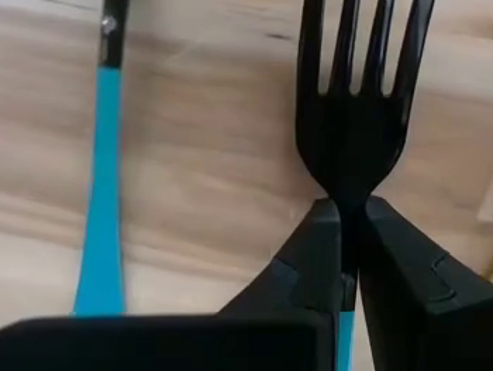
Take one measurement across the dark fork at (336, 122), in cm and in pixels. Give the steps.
Physical size ≈ 2.5 cm
Endpoints: (296, 114), (405, 138)
Size in pixels = √((405 - 296)² + (138 - 114)²) = 112 px
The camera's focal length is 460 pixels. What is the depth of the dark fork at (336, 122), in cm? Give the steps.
Depth = focal length · physical size / size in pixels = 460 · 2.5 / 112 = 10.3 cm
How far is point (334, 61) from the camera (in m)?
0.099
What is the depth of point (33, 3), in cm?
9.9
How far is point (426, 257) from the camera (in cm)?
7.3
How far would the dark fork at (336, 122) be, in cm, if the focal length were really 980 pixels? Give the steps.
Depth = focal length · physical size / size in pixels = 980 · 2.5 / 112 = 21.9 cm
